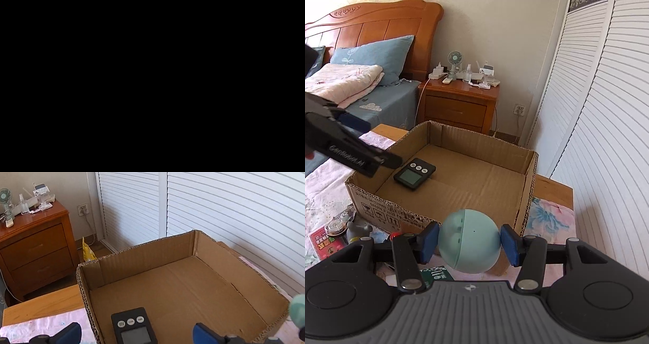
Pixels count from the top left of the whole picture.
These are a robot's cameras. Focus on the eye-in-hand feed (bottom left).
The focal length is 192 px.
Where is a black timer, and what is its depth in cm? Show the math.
Position in the image: (133, 331)
Edge pixels: (115, 335), (151, 325)
Size in pixels = √((151 − 115)² + (335 − 325)²) = 37 px
Physical size ≈ 5.1 cm
Distance = focal length × physical size / size in pixels = 192 × 5.1 / 37 = 26.5 cm
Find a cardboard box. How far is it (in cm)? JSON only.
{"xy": [265, 284], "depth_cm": 24.6}
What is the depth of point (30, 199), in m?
1.02
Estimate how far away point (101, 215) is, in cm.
144.4
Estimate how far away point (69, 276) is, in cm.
122.4
